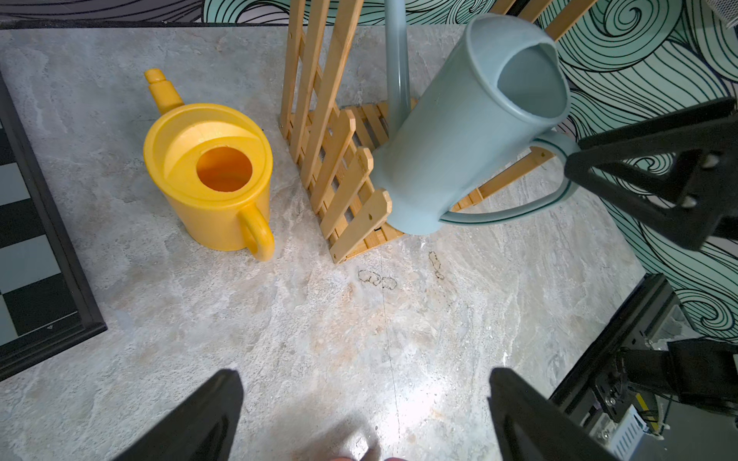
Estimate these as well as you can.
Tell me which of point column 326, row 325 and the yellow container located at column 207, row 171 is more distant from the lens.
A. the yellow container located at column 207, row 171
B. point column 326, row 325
B
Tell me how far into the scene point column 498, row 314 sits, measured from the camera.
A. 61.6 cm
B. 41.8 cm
B
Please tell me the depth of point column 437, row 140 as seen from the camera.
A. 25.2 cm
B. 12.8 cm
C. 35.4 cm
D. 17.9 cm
A
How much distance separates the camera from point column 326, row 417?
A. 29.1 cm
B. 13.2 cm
A
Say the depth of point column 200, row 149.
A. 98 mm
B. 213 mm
B
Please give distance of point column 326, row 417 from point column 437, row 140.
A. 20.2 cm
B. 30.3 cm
B
